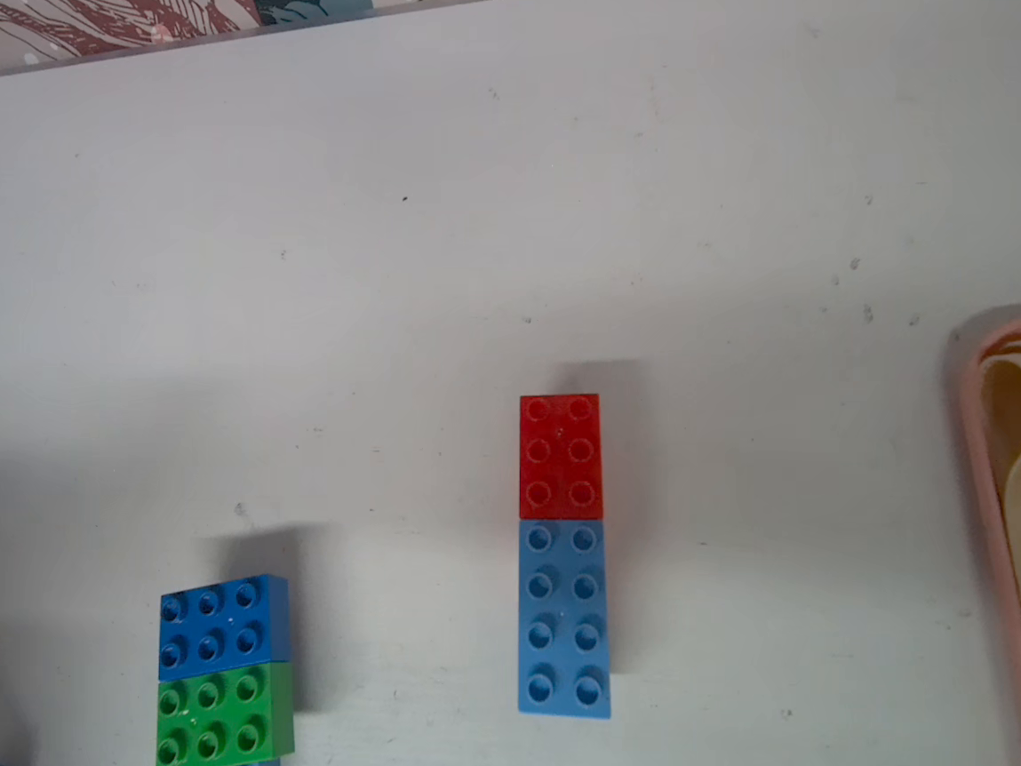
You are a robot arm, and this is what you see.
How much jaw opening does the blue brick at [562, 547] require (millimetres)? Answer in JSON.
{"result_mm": 31}

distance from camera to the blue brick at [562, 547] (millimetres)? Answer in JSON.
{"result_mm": 221}

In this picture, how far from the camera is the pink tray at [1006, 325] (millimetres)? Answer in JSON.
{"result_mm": 241}

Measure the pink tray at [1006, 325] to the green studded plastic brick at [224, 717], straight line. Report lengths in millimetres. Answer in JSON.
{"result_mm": 341}

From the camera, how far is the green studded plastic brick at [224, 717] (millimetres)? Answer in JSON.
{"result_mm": 227}

